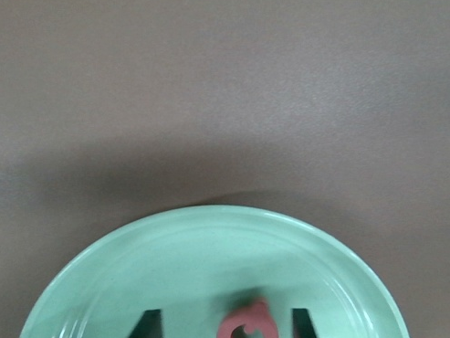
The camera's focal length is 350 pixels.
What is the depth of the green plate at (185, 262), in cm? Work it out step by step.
True span ≈ 17.0 cm
Edges: (32, 309), (398, 309)
Apparent span = 398 - 32 = 366 px
Distance from the camera = focal length × true span / apparent span = 350 × 17.0 / 366 = 16.3 cm
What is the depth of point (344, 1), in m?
0.171
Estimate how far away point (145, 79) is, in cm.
17.1
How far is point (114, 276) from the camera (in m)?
0.176
